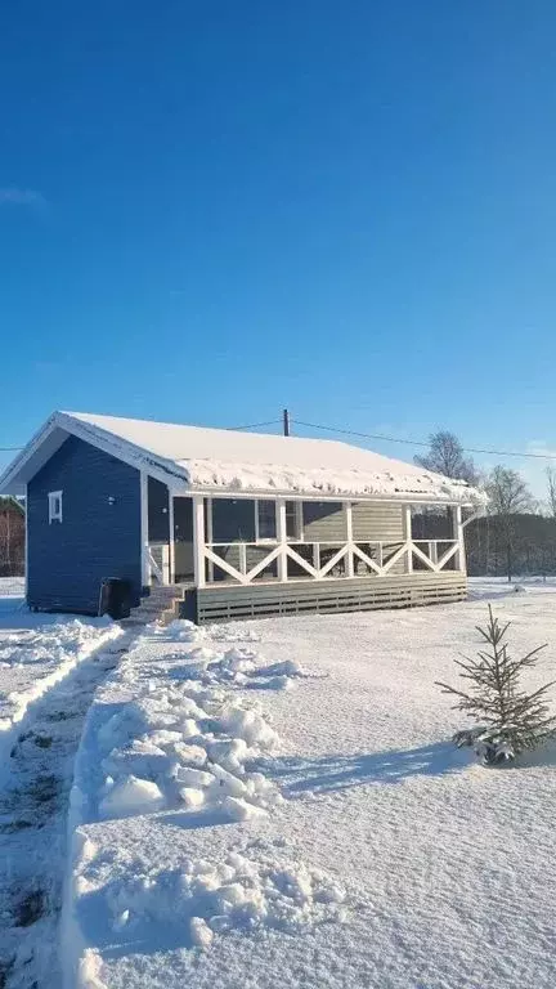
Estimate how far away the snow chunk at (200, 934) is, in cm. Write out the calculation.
Edges: (201, 918), (201, 947)
Actual span ≈ 10.6 cm
Apparent span = 947 - 918 = 29 px
Focal length ≈ 720 px
Distance = focal length × actual span / apparent span = 720 × 10.6 / 29 = 263.2 cm
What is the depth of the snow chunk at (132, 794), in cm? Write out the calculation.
Edges: (98, 809), (164, 797)
Actual span ≈ 36.9 cm
Apparent span = √((164 - 98)² + (809 - 797)²) = 67 px
Distance = focal length × actual span / apparent span = 720 × 36.9 / 67 = 396.5 cm
